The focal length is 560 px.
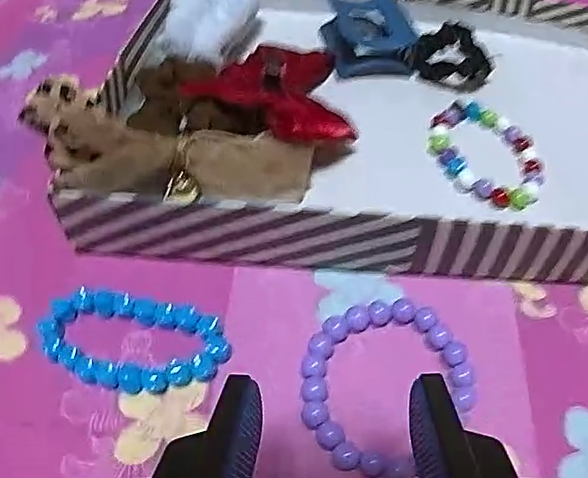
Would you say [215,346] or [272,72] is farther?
[272,72]

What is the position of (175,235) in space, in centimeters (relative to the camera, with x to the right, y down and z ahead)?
(-4.7, -0.1, 21.7)

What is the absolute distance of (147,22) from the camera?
30.1cm

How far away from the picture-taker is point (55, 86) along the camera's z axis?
0.700 ft

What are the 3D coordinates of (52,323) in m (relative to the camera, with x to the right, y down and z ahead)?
(-0.096, 0.033, 0.203)

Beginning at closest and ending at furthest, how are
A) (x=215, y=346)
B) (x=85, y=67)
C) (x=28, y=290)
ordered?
(x=215, y=346)
(x=28, y=290)
(x=85, y=67)

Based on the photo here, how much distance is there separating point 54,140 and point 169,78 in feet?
0.28

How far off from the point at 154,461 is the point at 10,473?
56 millimetres

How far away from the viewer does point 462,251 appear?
21.1cm

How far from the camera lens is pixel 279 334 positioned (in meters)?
0.21

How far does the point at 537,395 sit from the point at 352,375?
72 millimetres

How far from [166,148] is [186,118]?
0.03 meters

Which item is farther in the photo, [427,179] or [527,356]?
[427,179]

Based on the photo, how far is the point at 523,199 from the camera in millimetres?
247

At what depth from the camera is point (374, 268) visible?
0.735 feet

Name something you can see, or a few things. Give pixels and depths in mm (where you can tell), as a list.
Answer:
- purple bracelet (383, 386)
- tray (410, 252): 213 mm
- tan bow (156, 161): 227 mm
- blue bracelet (134, 337)
- black scrunchie (454, 59): 338 mm
- red bow (283, 93): 258 mm

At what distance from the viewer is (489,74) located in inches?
12.76

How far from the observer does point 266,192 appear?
0.808 feet
